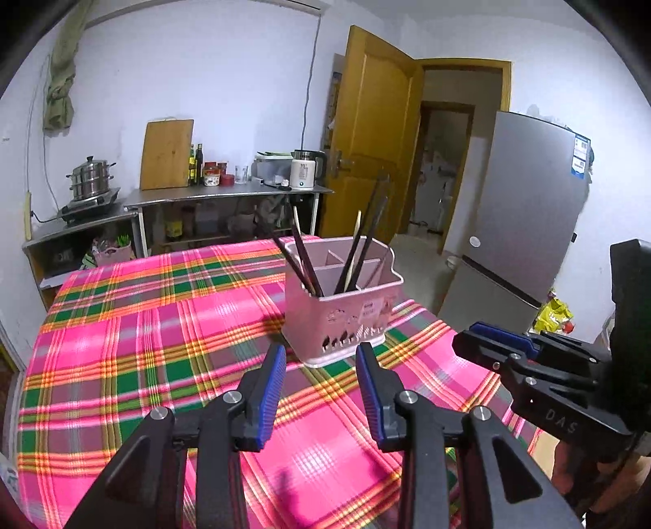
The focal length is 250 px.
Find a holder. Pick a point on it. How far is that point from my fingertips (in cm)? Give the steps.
Where the fingertips would meet: pixel (322, 350), depth ≈ 13.1 cm
Holder: pixel (324, 329), depth ≈ 30.2 cm
Ahead = object depth - fingertip depth = 30.2 - 13.1 = 17.1 cm
Right of the fingertips ≈ 0.2 cm
Down from the fingertips ≈ 2.0 cm
Straight-line distance = √(ahead² + right² + down²) = √(17.1² + 0.2² + 2.0²) = 17.2 cm
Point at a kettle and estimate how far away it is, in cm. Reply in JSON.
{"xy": [308, 164], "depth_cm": 129.6}
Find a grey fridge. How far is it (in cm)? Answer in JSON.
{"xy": [529, 219], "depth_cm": 75.9}
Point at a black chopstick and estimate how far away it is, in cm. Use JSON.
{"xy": [365, 250], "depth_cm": 31.5}
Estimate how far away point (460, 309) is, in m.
1.161
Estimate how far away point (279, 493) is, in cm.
17.3
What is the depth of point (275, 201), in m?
1.575
